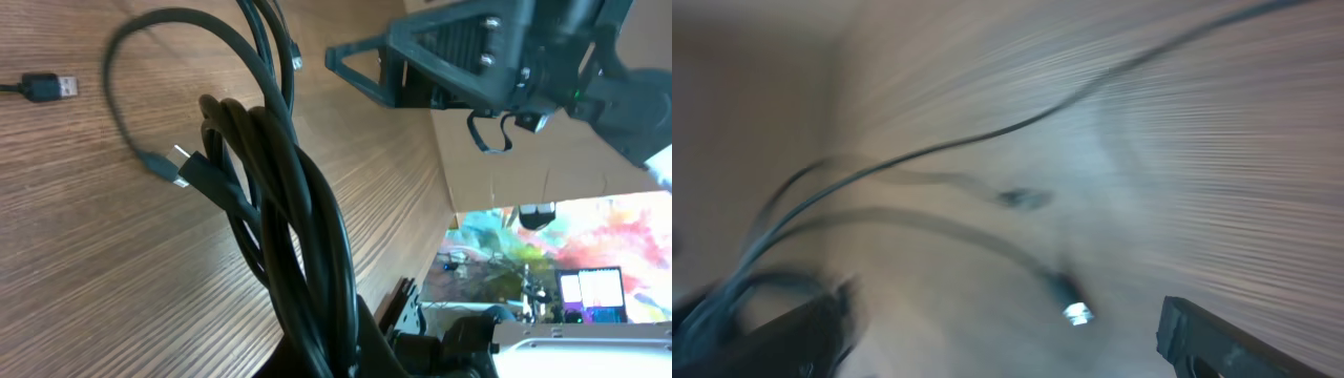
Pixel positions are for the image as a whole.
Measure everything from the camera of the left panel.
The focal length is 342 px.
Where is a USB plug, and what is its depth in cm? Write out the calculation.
Pixel: (48, 86)
Opposite edges: (39, 73), (39, 102)
Apparent span = 102 - 73 = 29 px
True span ~ 1.7 cm
Distance = focal length * true span / apparent span = 342 * 1.7 / 29 = 20.0 cm
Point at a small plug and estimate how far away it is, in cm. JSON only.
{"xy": [168, 166], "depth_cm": 26.1}
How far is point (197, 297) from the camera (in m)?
0.267
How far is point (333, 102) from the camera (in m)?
0.474
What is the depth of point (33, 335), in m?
0.185
